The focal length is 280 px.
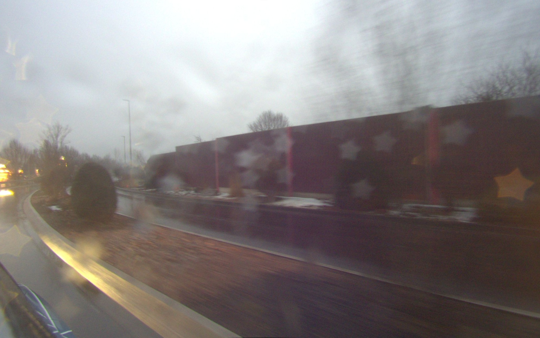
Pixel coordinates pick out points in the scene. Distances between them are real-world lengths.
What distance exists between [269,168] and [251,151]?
327 centimetres

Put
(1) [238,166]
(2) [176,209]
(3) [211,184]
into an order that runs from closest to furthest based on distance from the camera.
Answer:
1. (1) [238,166]
2. (3) [211,184]
3. (2) [176,209]

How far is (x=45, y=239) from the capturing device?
1309 cm

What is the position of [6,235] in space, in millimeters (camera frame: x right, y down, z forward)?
(-6497, 1641, 7035)

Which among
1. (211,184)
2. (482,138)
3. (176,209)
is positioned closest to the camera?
(482,138)

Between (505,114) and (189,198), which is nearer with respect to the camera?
(505,114)

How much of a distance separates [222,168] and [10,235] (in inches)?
425

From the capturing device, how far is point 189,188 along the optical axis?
20.6m

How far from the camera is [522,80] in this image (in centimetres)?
167

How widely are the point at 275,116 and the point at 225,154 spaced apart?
4433 cm

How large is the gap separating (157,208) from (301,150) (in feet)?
47.7

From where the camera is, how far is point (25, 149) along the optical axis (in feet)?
153

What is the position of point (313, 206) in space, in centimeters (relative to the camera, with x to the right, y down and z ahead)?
(173, 134, 1009)

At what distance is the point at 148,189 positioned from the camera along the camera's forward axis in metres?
22.6

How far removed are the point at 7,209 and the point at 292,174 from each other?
51.6m

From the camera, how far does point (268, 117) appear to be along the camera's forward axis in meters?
59.9

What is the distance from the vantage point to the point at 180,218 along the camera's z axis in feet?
68.7

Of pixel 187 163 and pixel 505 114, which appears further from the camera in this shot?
pixel 187 163

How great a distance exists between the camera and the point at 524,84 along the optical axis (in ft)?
6.09

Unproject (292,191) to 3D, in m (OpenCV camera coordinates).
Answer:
(1.26, 1.09, 13.27)

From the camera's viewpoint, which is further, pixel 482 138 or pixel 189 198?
pixel 189 198

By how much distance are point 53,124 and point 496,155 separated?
16489mm

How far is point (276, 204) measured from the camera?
11.4 metres
